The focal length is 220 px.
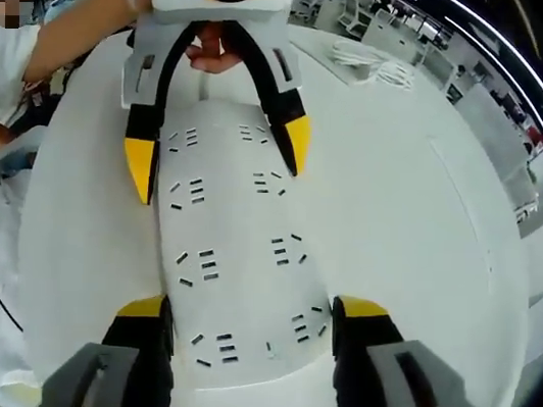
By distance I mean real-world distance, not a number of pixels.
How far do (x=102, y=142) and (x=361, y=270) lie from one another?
264mm

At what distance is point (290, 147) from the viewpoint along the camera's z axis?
0.533ft

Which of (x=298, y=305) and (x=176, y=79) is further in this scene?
(x=176, y=79)

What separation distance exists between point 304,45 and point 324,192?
1.212 feet

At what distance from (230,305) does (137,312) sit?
47mm

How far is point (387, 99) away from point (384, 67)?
2.63 inches

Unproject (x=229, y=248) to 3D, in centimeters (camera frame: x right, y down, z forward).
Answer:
(-2.3, 2.5, 11.5)

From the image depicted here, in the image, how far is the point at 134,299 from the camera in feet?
0.363

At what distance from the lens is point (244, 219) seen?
12.5cm

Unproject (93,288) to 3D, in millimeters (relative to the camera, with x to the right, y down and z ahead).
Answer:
(-123, 60, 104)

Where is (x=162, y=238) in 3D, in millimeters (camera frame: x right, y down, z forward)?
(-64, 21, 115)

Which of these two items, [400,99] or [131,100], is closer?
[131,100]

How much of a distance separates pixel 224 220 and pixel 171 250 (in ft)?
0.116

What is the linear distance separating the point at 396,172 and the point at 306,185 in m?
0.132

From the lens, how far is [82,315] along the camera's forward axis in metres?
0.091

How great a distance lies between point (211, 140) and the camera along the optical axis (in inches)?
5.78

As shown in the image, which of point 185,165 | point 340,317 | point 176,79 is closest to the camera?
point 340,317

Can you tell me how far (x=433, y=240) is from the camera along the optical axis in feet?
0.654

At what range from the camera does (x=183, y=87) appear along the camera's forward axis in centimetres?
21.3

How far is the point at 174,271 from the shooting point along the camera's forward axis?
106 mm

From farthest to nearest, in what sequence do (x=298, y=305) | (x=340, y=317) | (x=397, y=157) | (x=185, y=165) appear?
(x=397, y=157)
(x=185, y=165)
(x=298, y=305)
(x=340, y=317)

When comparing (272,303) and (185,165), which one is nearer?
(272,303)

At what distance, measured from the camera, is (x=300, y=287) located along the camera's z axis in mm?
116
